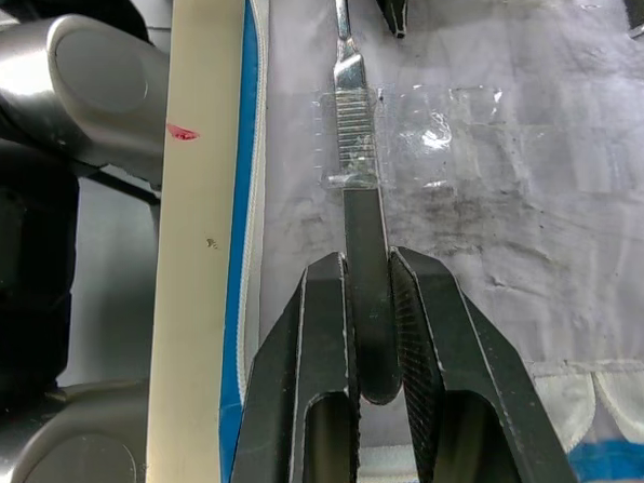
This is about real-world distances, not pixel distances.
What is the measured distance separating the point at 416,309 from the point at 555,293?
0.181 feet

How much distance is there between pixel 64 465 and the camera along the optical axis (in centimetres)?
20.8

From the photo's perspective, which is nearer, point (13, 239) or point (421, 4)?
point (421, 4)

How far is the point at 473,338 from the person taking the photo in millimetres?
66

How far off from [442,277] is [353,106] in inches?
2.24

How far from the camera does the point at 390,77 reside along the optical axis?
0.403 feet

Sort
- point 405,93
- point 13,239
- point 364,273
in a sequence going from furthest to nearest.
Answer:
point 13,239
point 405,93
point 364,273

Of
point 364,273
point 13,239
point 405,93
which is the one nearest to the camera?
point 364,273

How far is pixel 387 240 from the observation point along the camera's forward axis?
107 millimetres

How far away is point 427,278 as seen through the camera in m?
0.08

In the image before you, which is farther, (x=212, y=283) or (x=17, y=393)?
(x=17, y=393)

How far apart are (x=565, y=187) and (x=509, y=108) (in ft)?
0.09

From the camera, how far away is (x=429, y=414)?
64 mm

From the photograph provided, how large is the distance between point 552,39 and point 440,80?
3.9 cm

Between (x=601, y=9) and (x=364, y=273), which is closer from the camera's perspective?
(x=364, y=273)

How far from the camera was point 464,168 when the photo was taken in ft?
0.38

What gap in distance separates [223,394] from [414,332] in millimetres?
58

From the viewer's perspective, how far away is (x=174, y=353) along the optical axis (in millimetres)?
112

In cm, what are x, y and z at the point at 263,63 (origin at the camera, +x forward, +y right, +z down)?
(12.9, -1.8, -5.4)

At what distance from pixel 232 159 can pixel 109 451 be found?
188 mm

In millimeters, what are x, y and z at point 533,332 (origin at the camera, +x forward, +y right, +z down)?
(106, 53, 23)

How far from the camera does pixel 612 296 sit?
10.8 cm

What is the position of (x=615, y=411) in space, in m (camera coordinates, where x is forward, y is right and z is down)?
(0.102, 0.071, 0.041)
